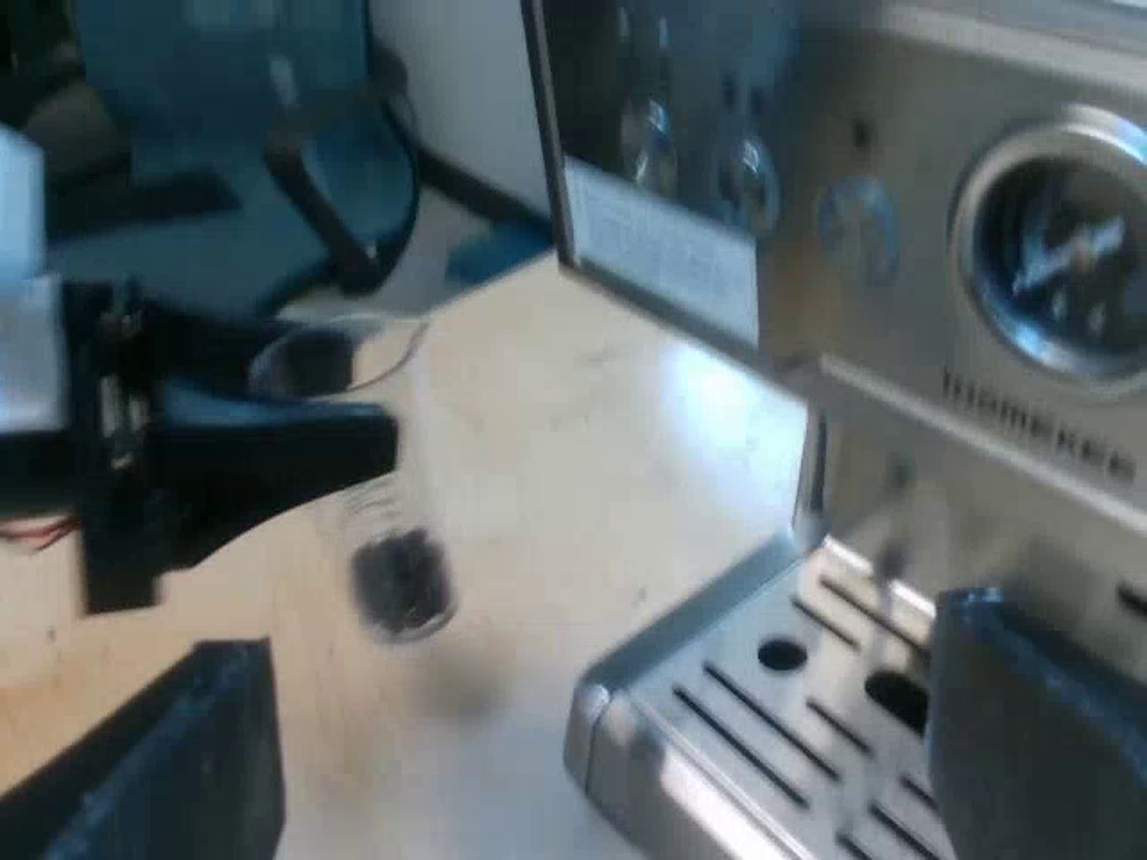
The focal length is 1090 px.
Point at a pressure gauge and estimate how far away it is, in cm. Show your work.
Location: (1049, 232)
Edges: (1050, 124), (1050, 369)
Size in pixels = 369 − 124 = 245 px
True size ≈ 4.2 cm
Depth = focal length × true size ÷ size in pixels = 1090 × 4.2 ÷ 245 = 18.7 cm
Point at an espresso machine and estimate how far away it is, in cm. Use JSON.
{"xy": [882, 197], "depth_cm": 20.6}
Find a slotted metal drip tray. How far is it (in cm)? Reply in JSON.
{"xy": [771, 739], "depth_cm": 38.6}
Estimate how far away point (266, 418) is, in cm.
31.7
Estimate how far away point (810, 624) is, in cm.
42.5
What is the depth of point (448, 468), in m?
0.61
